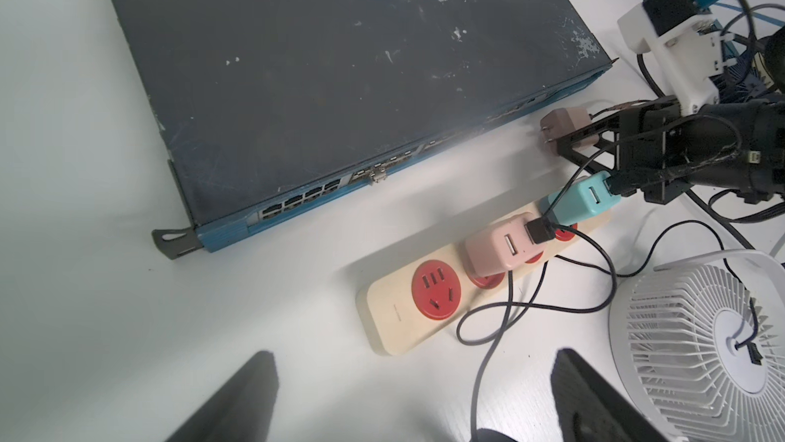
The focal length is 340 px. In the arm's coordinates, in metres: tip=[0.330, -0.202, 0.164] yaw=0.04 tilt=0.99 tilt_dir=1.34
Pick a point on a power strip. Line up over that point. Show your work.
Power strip: pixel (399, 327)
Going straight down, the gripper lands at: (327, 357)
Error right in the image ≈ 0.039 m
Error up in the image ≈ 0.016 m
Image right, in the arm's axes = (cos(yaw), sin(yaw)) = (cos(0.04), sin(0.04)) = (0.999, 0.040)
Image up, in the arm's axes = (-sin(yaw), cos(yaw)) = (-0.040, 0.999)
Move = error right × image right + error up × image up = 0.039 × (0.999, 0.040) + 0.016 × (-0.040, 0.999) = (0.038, 0.018) m
New position = tip + move = (0.330, -0.202) + (0.038, 0.018) = (0.368, -0.184) m
Distance to move = √(0.038² + 0.018²) = 0.042 m
Lined up before the move (within 0.02 m)? 0.042 ≥ 0.02, so no
